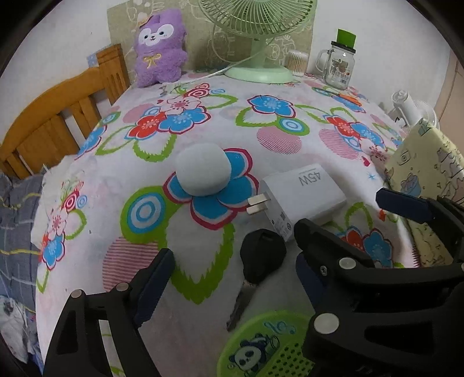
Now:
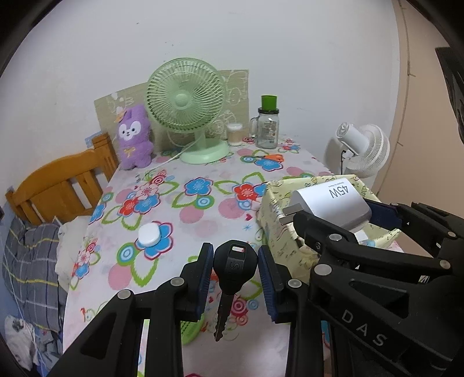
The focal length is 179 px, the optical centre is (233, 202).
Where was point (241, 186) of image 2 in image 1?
[334, 118]
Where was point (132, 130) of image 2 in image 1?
[161, 33]
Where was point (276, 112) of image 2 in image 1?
[353, 50]
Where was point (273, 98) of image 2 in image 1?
[351, 36]
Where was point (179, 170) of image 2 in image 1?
[230, 85]
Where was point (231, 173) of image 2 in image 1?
[310, 100]
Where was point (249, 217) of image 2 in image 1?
[367, 161]
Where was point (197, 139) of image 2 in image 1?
[253, 54]
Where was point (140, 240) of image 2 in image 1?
[180, 179]
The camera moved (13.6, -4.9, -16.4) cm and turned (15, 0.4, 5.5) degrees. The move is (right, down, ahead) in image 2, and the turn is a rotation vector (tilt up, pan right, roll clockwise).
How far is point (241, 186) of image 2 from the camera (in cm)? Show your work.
In image 1: (334, 118)
Lens distortion: too large to triangulate
Depth ≈ 43.6 cm
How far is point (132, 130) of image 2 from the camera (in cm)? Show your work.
In image 1: (161, 33)
Lens distortion: too large to triangulate
Depth ≈ 48.8 cm
